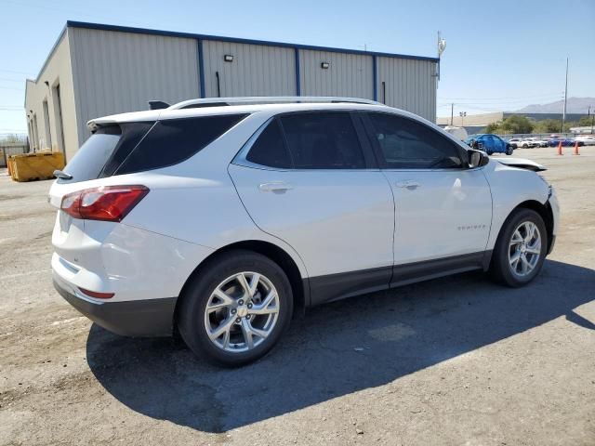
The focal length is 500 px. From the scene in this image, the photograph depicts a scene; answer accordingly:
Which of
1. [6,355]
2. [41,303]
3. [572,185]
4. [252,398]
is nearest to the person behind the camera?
[252,398]

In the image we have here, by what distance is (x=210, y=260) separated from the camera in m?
3.28

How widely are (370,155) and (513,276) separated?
2071 millimetres

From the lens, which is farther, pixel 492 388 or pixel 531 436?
pixel 492 388

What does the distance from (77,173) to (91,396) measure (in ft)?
4.81

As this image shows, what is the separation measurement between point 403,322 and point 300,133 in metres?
1.79

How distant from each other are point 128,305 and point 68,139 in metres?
20.8

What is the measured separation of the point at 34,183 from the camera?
20.8m

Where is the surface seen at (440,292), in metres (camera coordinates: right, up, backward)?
(1.41, -0.68, -4.95)

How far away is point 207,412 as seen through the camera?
2922mm

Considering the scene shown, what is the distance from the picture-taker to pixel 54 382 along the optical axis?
332 cm

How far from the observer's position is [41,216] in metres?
10.9

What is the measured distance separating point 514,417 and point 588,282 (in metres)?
2.97

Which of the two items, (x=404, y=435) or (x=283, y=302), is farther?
(x=283, y=302)

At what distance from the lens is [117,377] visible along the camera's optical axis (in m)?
3.36

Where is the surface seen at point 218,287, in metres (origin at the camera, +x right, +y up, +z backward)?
(-0.52, -0.42, -3.30)

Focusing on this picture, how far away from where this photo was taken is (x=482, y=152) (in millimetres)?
4516

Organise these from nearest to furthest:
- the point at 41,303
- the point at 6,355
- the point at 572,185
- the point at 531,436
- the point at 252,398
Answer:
the point at 531,436, the point at 252,398, the point at 6,355, the point at 41,303, the point at 572,185

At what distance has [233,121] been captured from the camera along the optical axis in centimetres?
354

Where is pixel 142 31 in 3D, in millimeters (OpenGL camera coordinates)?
(-5564, 6900, -18016)

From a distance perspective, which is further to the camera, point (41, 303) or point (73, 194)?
point (41, 303)

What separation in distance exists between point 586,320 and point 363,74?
21.0 metres

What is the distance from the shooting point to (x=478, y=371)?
130 inches
